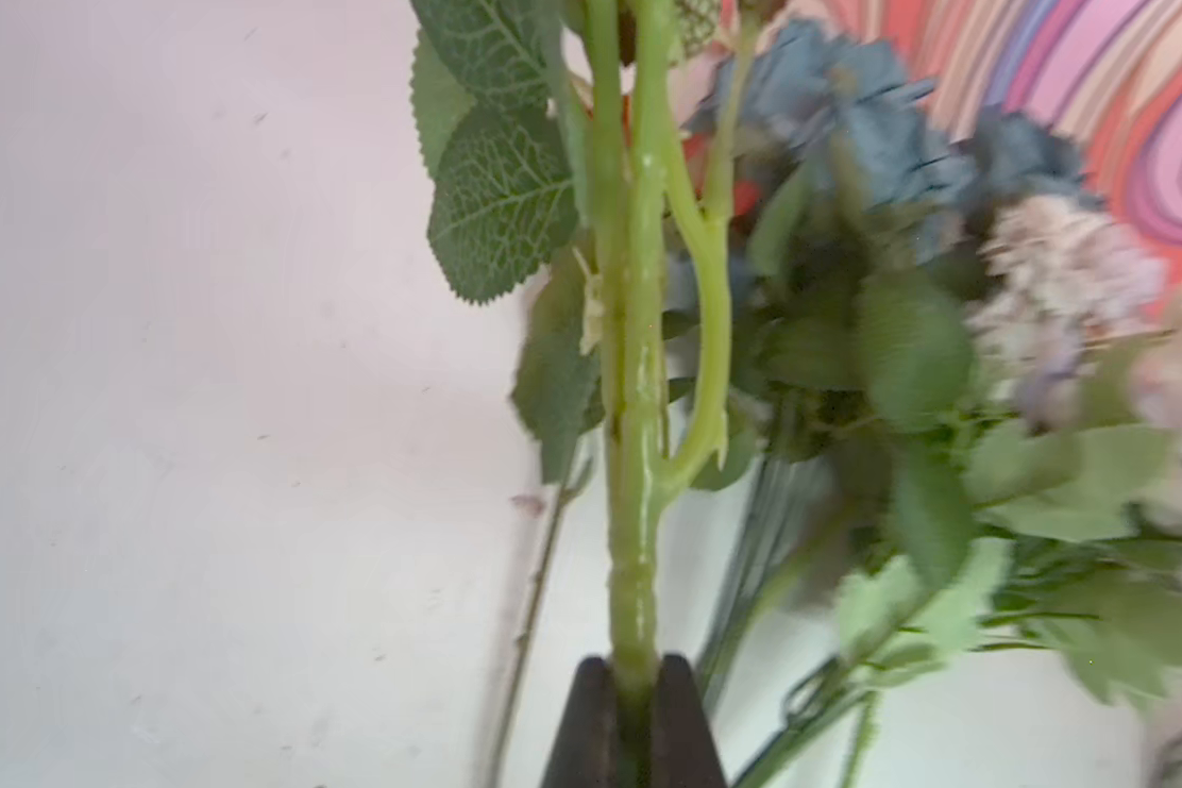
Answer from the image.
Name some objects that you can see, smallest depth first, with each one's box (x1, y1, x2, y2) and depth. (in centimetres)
1. pale pink artificial flower: [969, 195, 1165, 407]; 25.3 cm
2. blue artificial flower: [956, 107, 1104, 232]; 28.8 cm
3. blue artificial flower: [691, 19, 977, 258]; 29.0 cm

